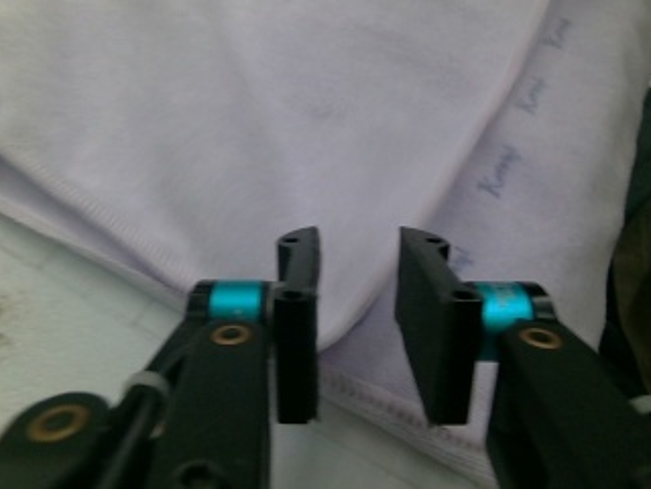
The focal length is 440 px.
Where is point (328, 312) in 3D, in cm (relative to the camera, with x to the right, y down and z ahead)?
(0.1, 2.1, 13.8)

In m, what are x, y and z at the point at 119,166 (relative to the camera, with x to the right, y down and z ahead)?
(-0.085, -0.032, 0.180)

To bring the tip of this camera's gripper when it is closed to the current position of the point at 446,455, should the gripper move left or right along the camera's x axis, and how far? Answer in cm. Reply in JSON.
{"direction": "right", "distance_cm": 2.8}

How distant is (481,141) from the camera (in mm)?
192

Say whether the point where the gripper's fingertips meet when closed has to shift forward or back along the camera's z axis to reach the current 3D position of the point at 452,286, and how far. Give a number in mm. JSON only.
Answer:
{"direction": "back", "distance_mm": 32}

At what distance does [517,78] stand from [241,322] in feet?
0.647

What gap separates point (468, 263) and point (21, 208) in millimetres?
177

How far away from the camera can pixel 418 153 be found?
0.604 ft

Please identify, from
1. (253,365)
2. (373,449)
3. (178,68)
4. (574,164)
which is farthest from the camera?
(178,68)

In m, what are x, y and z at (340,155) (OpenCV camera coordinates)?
(0.006, -0.037, 0.184)

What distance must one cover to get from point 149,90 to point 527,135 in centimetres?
17.1

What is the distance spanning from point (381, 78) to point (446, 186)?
0.217 feet

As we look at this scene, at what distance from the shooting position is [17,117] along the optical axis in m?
0.187

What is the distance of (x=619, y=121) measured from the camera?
0.205 metres

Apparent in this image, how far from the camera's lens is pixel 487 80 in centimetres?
20.6

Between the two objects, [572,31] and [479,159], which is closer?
[479,159]

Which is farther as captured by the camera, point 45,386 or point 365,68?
point 365,68

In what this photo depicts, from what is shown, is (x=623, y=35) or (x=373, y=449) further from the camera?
(x=623, y=35)

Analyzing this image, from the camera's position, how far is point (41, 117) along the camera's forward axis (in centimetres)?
18.9

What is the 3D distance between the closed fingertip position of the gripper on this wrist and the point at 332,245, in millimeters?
49

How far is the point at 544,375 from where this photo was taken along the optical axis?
6.3cm

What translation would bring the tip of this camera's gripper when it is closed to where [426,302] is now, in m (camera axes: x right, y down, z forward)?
(0.012, 0.004, -0.028)

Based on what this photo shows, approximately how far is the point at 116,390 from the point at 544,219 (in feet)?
0.537

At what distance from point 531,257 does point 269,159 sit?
0.108 m

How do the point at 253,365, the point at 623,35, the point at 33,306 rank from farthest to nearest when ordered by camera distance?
the point at 623,35 > the point at 33,306 > the point at 253,365

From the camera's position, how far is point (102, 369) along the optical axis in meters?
0.142

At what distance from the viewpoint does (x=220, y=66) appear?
20.7cm
